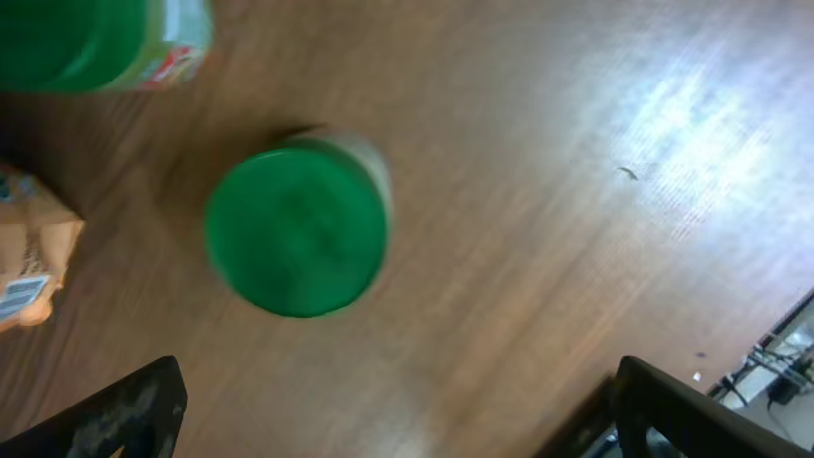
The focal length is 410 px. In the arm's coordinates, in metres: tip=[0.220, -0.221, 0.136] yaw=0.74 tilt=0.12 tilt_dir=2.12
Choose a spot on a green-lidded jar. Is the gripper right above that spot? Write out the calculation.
Green-lidded jar: pixel (300, 204)
Spot straight below the gripper: (398, 211)
Gap right in the picture ≈ -0.035 m
Gap up in the picture ≈ 0.025 m
Picture right, in the arm's axes = (cos(yaw), sin(yaw)) = (cos(0.74), sin(0.74)) = (0.738, 0.674)
Picture up, in the arm's axes = (-sin(yaw), cos(yaw)) = (-0.674, 0.738)
Move = gap right × picture right + gap up × picture up = -0.035 × (0.738, 0.674) + 0.025 × (-0.674, 0.738) = (-0.043, -0.005) m
Target = tip + move = (0.220, -0.221) + (-0.043, -0.005) = (0.177, -0.226) m
Length of the move = √((-0.043)² + (-0.005)²) = 0.043 m
Lined up (within 0.02 m)? 0.043 ≥ 0.02, so no
